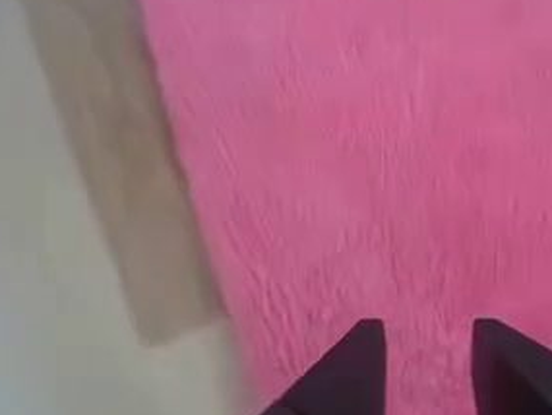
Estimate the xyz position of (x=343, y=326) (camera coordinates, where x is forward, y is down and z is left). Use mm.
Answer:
(164, 31, -18)

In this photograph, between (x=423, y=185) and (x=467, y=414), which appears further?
(x=423, y=185)

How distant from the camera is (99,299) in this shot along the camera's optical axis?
0.170m

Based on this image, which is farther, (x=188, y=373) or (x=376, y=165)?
(x=376, y=165)

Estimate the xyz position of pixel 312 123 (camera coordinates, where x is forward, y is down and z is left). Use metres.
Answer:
(0.200, -0.027, -0.012)

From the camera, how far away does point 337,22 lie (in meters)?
0.224

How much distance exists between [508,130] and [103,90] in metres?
0.130

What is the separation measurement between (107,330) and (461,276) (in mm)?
95

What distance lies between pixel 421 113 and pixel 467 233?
46mm

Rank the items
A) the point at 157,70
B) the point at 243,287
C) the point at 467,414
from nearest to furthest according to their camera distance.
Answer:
the point at 467,414 → the point at 243,287 → the point at 157,70

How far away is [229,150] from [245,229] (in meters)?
0.028

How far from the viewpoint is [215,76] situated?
0.693ft

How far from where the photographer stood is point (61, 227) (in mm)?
182

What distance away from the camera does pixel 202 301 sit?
0.554 ft

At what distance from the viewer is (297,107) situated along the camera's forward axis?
20.4 centimetres

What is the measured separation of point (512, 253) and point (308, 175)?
0.210 feet

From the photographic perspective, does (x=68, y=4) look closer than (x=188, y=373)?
No

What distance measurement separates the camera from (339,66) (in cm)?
21.3

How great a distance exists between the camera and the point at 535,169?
0.621ft

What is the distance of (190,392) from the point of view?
156mm

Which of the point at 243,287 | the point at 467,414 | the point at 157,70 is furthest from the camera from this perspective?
the point at 157,70

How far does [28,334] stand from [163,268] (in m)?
0.036

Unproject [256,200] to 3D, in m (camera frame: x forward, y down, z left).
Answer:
(0.185, -0.002, 0.005)
